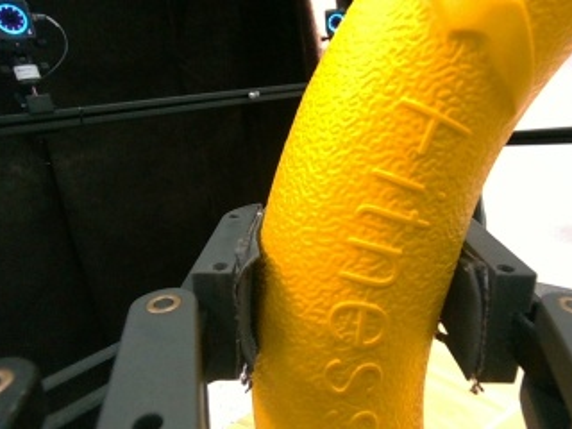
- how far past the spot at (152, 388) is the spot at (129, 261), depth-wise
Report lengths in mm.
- Around 1005 millimeters
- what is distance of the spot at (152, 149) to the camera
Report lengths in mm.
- Around 1047 millimeters
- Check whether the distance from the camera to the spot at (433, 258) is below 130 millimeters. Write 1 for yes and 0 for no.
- 1
